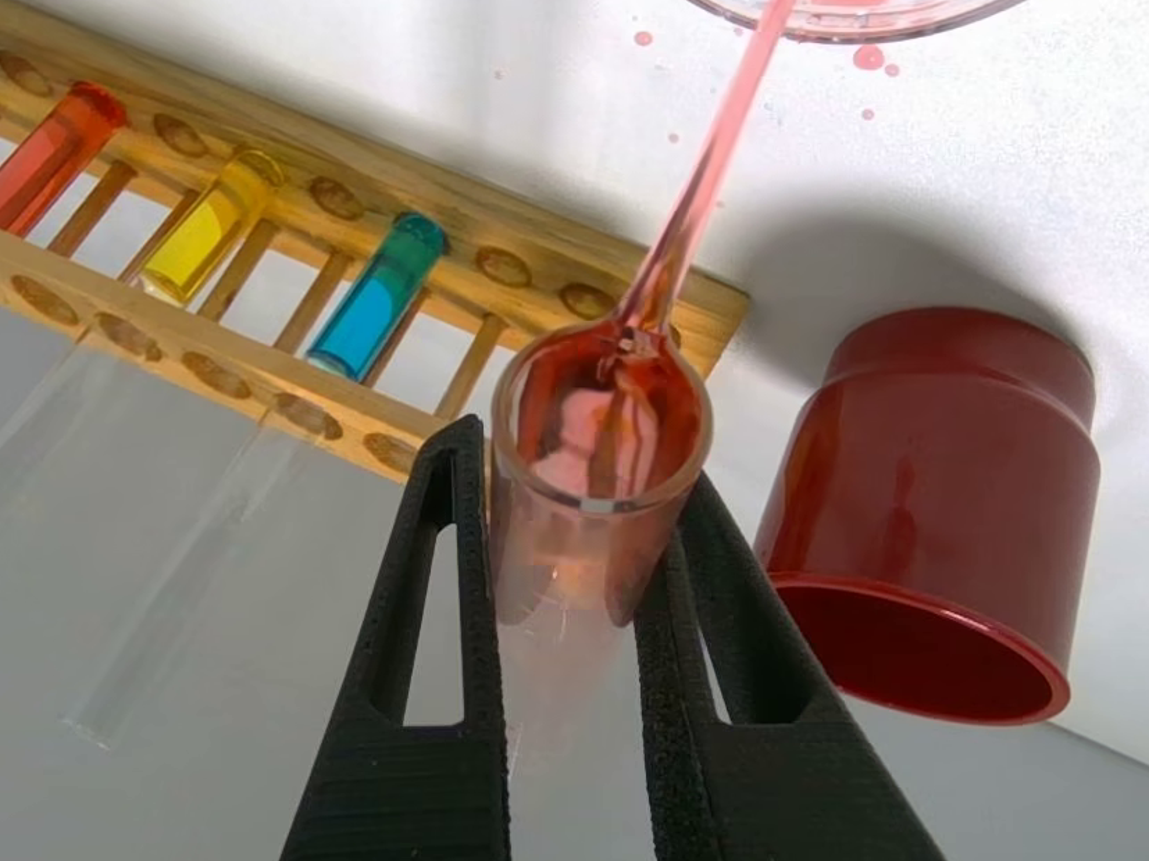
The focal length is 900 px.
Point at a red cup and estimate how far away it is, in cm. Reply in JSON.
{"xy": [930, 510], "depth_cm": 20.7}
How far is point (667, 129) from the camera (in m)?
0.226
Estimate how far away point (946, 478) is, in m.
0.210
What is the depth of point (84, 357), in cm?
26.1
